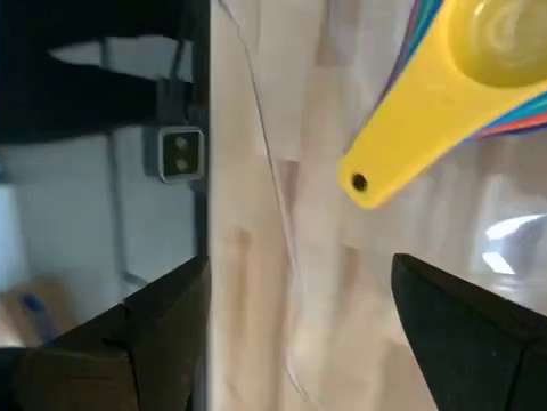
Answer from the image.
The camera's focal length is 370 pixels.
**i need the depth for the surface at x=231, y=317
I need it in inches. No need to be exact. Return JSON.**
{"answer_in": 14}

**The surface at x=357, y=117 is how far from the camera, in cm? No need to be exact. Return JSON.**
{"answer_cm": 25}

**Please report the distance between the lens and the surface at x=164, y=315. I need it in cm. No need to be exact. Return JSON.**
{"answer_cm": 7}

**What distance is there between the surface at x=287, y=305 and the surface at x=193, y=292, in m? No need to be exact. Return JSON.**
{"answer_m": 0.25}

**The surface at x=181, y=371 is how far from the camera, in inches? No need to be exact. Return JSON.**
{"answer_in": 3}

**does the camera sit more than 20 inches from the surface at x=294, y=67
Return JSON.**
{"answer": false}

